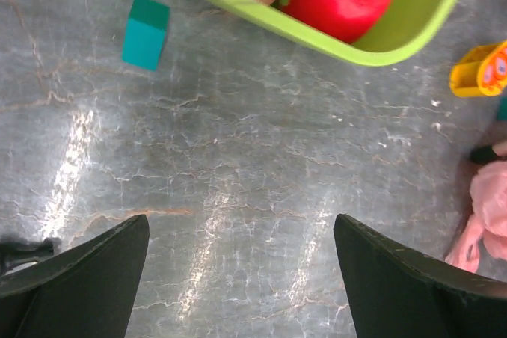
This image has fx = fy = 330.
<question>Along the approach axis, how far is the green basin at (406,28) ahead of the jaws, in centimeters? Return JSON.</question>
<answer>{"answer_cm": 15}</answer>
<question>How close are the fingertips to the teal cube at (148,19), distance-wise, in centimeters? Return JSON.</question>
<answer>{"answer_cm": 16}</answer>
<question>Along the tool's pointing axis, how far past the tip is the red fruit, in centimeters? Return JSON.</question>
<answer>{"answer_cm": 14}</answer>
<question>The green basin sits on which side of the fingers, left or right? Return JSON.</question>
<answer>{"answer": "right"}</answer>
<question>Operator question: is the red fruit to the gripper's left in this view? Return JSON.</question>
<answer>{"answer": false}</answer>
